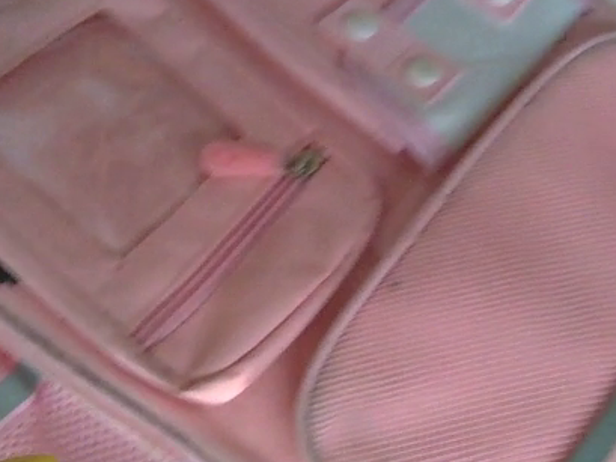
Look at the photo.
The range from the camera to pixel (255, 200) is 22.4 cm.
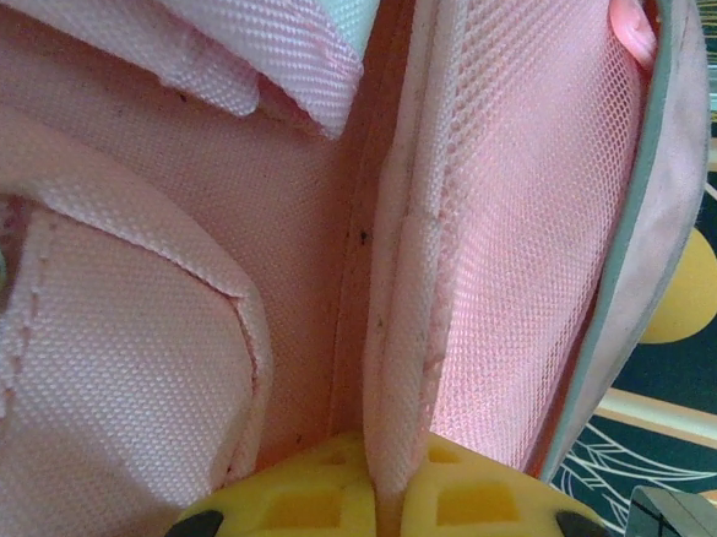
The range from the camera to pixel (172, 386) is 7.7 cm.
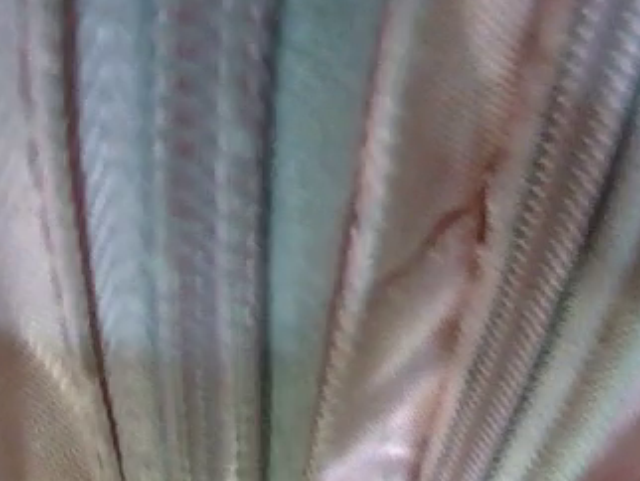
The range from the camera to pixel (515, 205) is 9.7 cm.
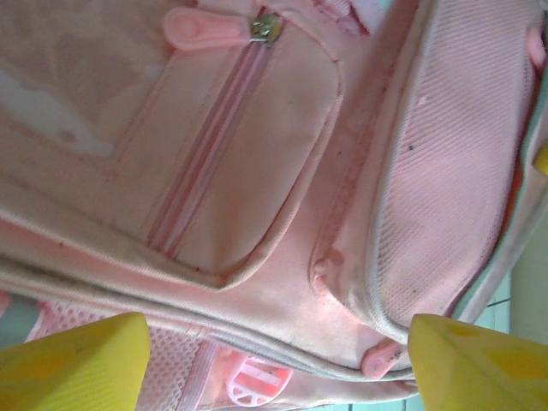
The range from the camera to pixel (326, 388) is 19.5 cm.
